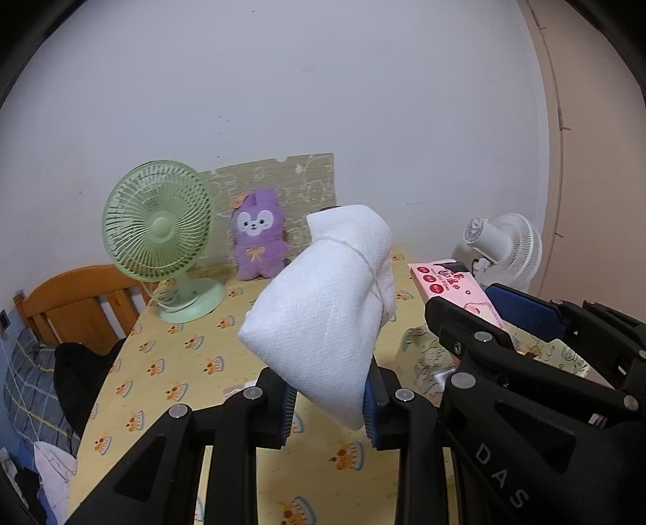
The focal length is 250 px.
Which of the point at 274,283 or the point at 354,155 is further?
the point at 354,155

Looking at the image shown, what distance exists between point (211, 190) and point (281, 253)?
263 mm

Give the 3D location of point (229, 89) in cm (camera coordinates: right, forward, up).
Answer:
(-24.7, 46.2, 49.7)

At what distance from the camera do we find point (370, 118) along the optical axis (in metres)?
0.578

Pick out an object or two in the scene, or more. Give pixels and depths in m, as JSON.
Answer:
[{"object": "yellow table", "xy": [169, 375], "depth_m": 0.330}, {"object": "pink pack", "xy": [452, 290], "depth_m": 0.134}]

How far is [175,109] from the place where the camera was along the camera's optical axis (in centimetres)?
44.5

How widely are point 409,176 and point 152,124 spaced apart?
76.5 cm

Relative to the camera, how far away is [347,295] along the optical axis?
87mm

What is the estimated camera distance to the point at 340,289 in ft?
0.284

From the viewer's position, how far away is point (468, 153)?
0.672m

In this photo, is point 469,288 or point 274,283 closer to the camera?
point 274,283

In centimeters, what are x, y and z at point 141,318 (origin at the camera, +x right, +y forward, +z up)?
(-44.0, 47.0, -8.7)

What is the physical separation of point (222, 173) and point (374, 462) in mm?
677

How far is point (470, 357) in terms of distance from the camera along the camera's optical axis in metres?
0.070

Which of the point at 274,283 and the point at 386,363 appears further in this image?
the point at 386,363

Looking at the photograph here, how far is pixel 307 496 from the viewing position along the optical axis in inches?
7.09

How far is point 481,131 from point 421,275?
88.0 centimetres

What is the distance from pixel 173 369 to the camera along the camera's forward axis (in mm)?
343
